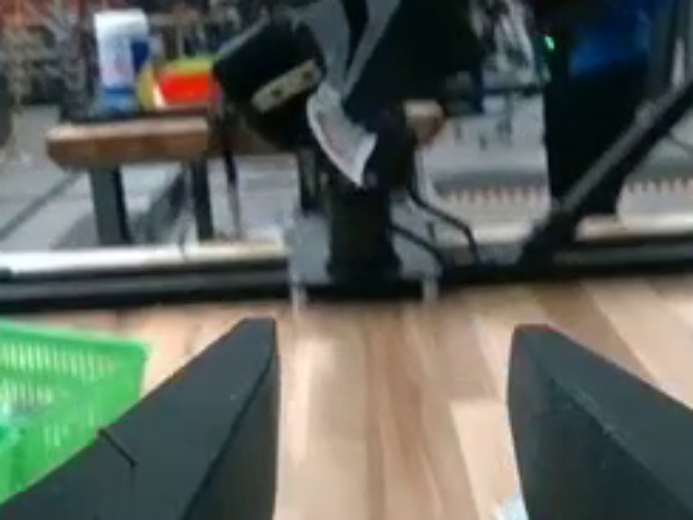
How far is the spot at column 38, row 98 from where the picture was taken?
The depth is 5089 millimetres.

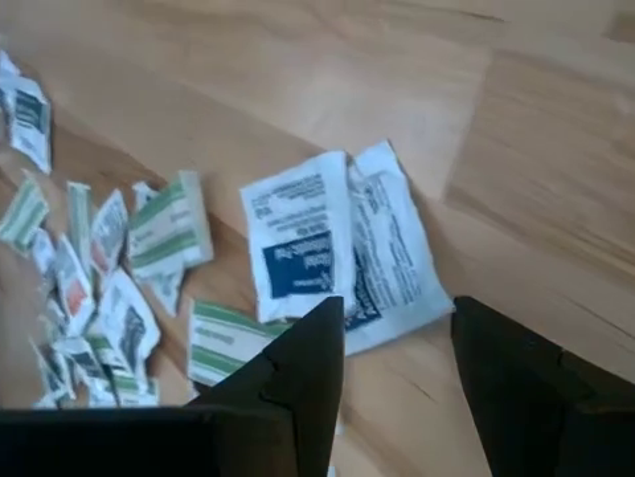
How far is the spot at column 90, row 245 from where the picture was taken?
The depth is 271 millimetres.

